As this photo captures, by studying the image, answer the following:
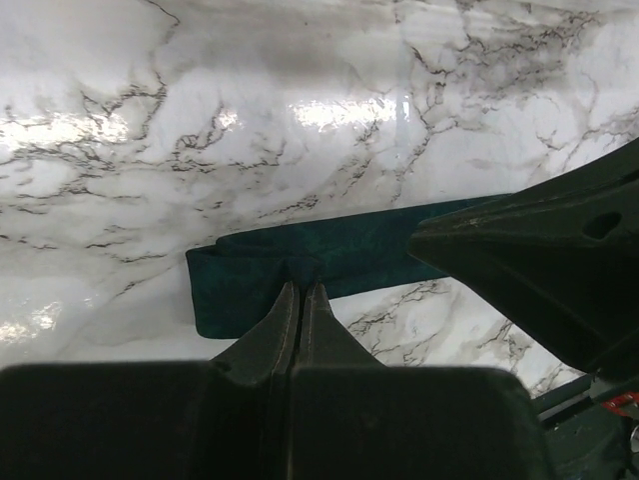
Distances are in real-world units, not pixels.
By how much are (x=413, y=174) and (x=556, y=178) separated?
9.6cm

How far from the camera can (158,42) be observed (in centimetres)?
15.5

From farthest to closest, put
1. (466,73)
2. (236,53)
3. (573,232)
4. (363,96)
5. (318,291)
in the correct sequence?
(466,73)
(363,96)
(236,53)
(318,291)
(573,232)

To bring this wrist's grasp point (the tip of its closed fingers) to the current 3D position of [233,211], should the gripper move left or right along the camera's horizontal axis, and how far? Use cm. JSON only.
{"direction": "left", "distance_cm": 3.4}

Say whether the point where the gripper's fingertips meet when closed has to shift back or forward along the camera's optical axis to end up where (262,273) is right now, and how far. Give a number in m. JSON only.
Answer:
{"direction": "forward", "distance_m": 0.021}

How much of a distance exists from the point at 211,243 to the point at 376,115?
106 mm

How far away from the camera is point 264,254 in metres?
0.177

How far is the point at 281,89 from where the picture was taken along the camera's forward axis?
179 millimetres

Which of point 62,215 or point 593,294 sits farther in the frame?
point 62,215

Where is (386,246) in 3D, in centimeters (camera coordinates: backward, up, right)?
(-20.9, -0.1, 3.5)

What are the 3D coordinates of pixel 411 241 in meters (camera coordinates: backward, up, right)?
(-0.167, 0.001, 0.038)

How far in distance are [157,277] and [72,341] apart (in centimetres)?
4.1

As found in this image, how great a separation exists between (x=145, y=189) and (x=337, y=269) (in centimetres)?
9.7

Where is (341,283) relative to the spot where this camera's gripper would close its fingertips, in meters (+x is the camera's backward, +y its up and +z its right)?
(-0.054, -0.001, 0.017)

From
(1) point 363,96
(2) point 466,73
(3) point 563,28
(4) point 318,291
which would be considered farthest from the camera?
(3) point 563,28

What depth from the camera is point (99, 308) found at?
0.161 m

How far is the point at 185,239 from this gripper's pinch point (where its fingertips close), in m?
0.062

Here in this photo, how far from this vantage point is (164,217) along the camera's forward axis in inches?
6.53

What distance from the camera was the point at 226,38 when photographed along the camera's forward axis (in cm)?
16.5

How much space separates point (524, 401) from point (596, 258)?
0.338ft

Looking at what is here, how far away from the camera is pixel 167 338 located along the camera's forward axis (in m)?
0.174

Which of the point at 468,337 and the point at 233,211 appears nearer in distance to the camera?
the point at 233,211

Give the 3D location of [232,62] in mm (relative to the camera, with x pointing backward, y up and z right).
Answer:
(-168, 79, -39)

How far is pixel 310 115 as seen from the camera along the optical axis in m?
0.187

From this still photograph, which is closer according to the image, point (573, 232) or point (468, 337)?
point (573, 232)

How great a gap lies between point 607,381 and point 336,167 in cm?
13.9

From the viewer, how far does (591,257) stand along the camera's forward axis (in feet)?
0.375
